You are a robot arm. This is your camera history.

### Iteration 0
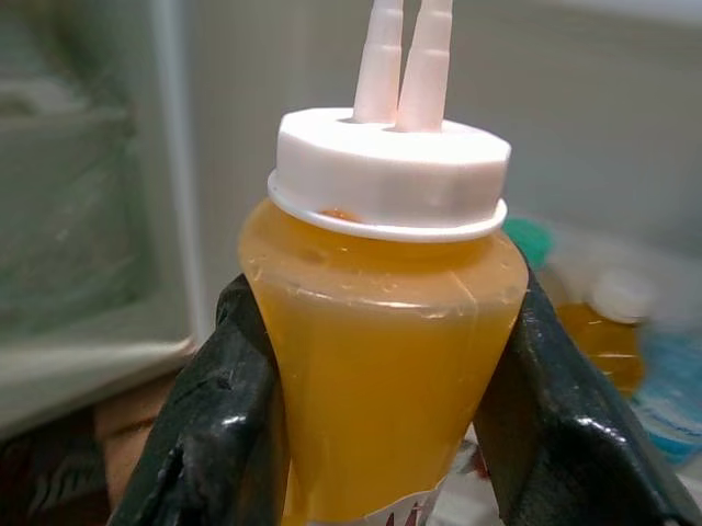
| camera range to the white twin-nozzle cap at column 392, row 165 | 56mm |

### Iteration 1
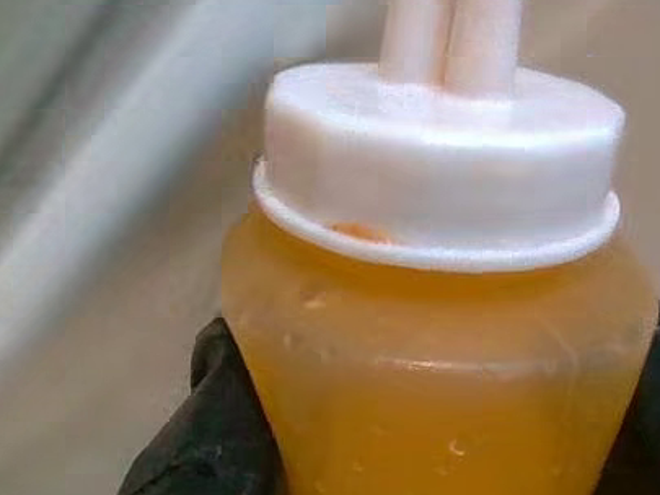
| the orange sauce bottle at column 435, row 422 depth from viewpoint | 57mm |
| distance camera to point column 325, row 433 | 60mm |
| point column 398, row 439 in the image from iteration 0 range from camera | 67mm |
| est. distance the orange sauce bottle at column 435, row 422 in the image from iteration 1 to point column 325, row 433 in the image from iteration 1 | 10mm |
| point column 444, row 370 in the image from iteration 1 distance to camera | 54mm |
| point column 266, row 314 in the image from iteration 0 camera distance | 61mm |
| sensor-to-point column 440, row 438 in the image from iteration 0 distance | 69mm |
